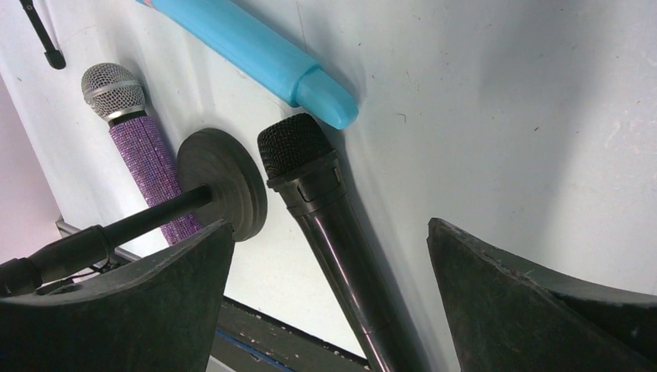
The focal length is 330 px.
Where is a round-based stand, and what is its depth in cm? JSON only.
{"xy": [215, 162], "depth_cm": 28.3}
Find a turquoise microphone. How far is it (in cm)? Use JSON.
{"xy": [238, 36], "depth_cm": 20.3}
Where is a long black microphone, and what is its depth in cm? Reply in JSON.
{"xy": [297, 151], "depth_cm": 19.9}
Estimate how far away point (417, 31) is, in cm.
17.3
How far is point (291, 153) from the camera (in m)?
0.20
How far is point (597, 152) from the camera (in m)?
0.15
